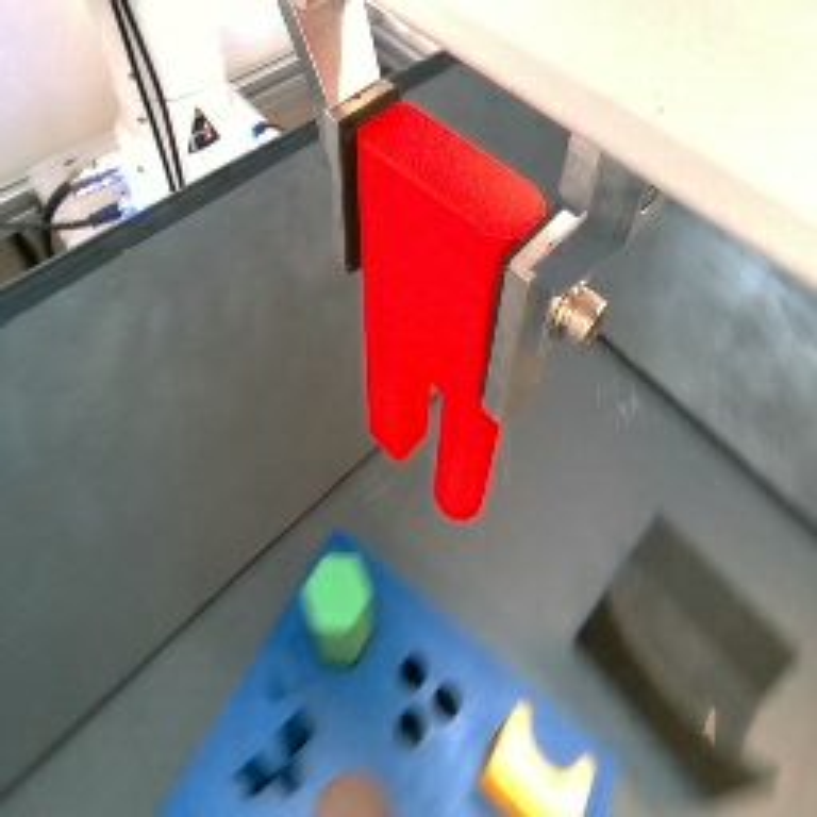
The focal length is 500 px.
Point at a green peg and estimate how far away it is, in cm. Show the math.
Location: (339, 601)
Opposite edges: (304, 611), (371, 611)
Size in the image = 371 - 304 = 67 px
Actual size ≈ 4.2 cm
Distance = focal length * actual size / size in the image = 500 * 4.2 / 67 = 31.3 cm
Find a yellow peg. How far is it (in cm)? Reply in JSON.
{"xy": [537, 767], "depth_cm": 26.9}
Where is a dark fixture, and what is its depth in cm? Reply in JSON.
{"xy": [684, 652], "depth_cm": 39.1}
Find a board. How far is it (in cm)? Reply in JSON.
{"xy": [276, 754], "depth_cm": 32.0}
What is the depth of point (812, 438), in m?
0.446
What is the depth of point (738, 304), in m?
0.477
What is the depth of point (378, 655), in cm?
34.4
